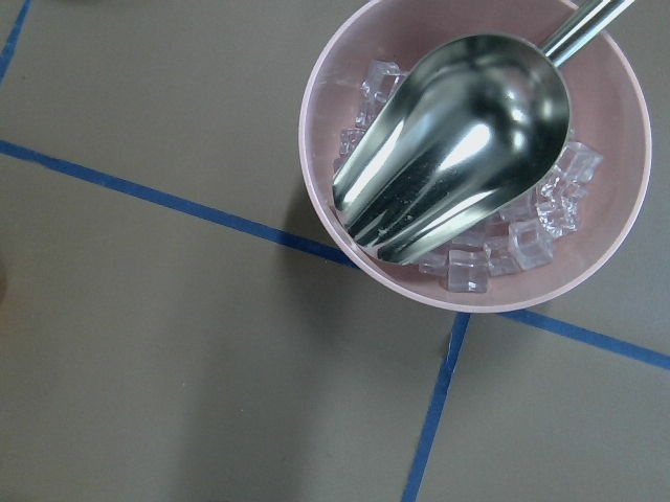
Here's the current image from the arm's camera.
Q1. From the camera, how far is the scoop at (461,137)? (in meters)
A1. 0.292 m

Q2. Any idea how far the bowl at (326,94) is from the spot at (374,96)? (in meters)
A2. 0.046 m

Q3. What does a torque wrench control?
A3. How tightly a bolt is turned

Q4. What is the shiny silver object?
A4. Scoop

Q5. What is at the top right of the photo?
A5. A pink bowl with a scoop

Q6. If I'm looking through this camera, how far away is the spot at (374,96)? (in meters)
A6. 0.334 m

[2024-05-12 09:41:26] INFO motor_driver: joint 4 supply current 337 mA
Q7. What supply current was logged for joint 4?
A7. The supply current logged for joint 4 was 337 mA.

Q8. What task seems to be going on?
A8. Scooping clear cubes

